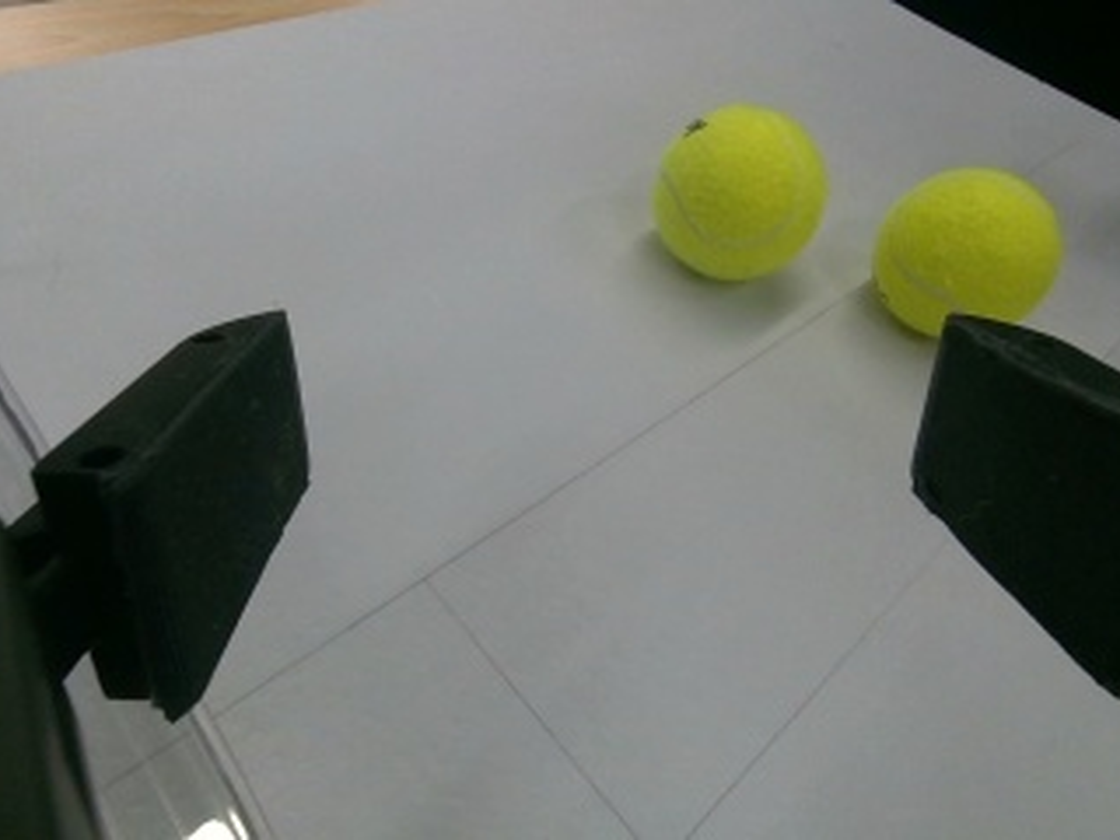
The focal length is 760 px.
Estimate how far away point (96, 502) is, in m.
0.064
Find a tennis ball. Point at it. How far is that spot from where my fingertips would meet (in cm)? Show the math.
Where the fingertips would meet: pixel (596, 387), depth ≈ 10.8 cm
Tennis ball: pixel (740, 183), depth ≈ 27.0 cm
Forward = object depth − fingertip depth = 27.0 − 10.8 = 16.2 cm
Right of the fingertips ≈ 5.8 cm
Down from the fingertips ≈ -8.0 cm
Total distance = √(forward² + right² + down²) = √(16.2² + 5.8² + (-8.0)²) = 19.0 cm
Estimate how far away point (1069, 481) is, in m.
0.076
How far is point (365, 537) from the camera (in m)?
0.211
